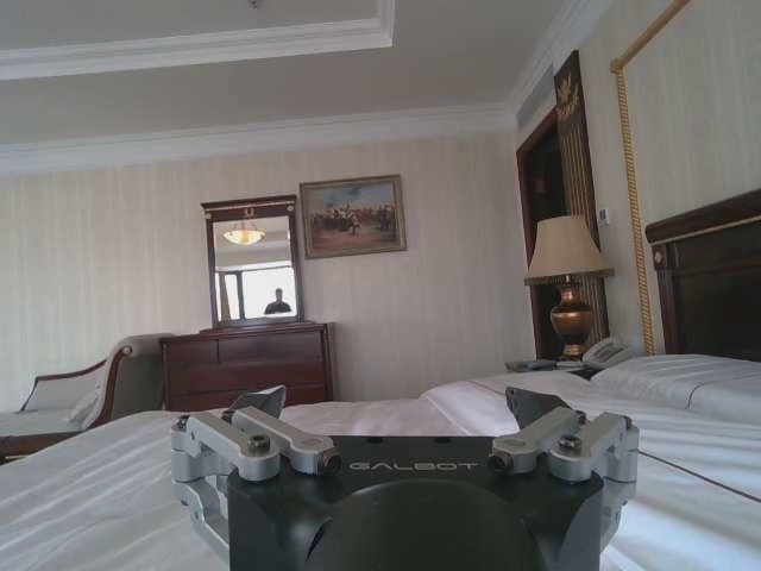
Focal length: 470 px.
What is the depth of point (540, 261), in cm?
235.5
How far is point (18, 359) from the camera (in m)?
3.595
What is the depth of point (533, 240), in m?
3.524
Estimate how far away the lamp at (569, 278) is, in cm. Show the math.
True size ≈ 57.3 cm
Opposite edges: (540, 221), (593, 323)
Apparent size = √((593 - 540)² + (323 - 221)²) = 115 px
Distance = focal length × true size / apparent size = 470 × 57.3 / 115 = 234.2 cm
